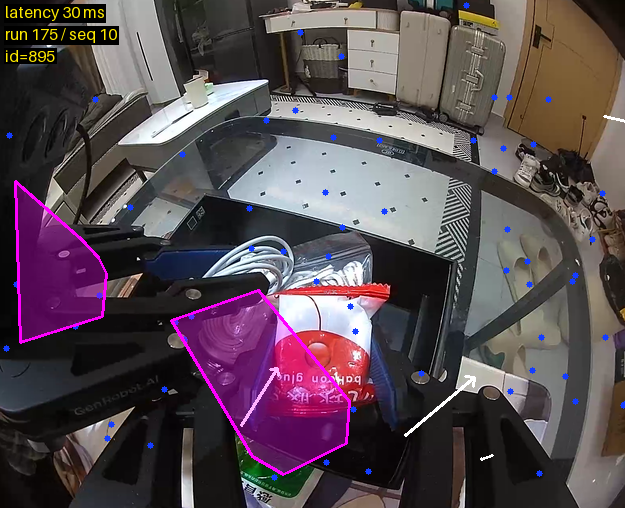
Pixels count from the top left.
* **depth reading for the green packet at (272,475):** 10.7 centimetres
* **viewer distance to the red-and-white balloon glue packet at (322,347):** 10.2 centimetres
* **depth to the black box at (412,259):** 12.9 centimetres
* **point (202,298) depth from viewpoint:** 9.4 centimetres
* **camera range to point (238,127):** 43.5 centimetres
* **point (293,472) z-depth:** 11.0 centimetres
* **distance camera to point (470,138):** 116.8 centimetres
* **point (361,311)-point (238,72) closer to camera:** Point (361,311)
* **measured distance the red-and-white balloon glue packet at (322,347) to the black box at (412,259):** 6.9 centimetres
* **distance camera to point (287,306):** 11.2 centimetres
